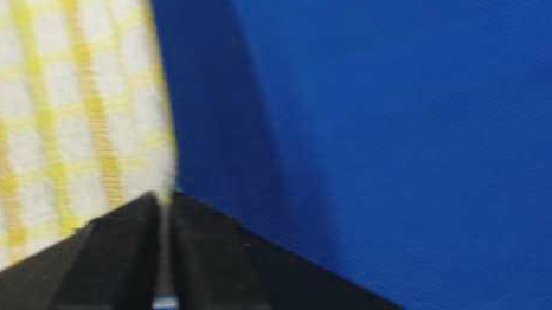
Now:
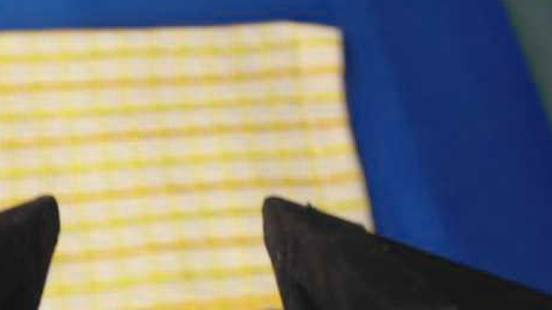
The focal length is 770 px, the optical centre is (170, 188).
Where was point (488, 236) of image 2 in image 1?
out of view
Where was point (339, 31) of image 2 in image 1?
out of view
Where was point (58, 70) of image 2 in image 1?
out of view
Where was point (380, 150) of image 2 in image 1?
out of view
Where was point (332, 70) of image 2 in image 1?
out of view
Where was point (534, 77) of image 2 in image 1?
out of view
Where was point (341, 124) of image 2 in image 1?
out of view
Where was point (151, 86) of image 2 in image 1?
out of view
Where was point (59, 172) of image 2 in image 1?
out of view
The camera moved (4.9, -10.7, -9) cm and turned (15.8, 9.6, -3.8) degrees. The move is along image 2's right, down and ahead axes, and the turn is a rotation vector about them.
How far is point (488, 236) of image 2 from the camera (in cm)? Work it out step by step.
In image 1: out of view, so can't triangulate
Depth ≈ 35.4 cm
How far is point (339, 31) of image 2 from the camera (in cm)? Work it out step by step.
In image 1: out of view, so can't triangulate
Depth ≈ 38.7 cm
